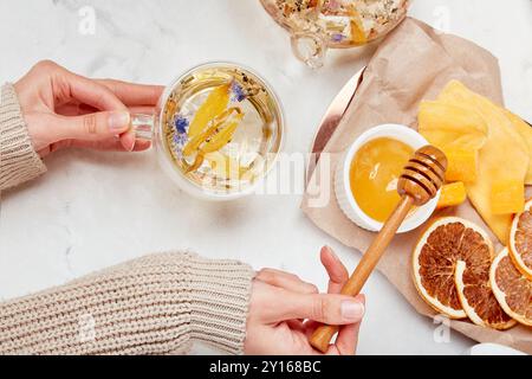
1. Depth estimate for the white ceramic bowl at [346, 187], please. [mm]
743mm
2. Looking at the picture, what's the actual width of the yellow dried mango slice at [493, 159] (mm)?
60mm
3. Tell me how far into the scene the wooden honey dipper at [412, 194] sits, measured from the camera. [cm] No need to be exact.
70cm
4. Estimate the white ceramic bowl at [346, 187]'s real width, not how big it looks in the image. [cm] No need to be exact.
7cm
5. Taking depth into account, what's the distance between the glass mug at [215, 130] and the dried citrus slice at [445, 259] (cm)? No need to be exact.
18cm
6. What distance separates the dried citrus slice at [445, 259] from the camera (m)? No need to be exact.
0.75m
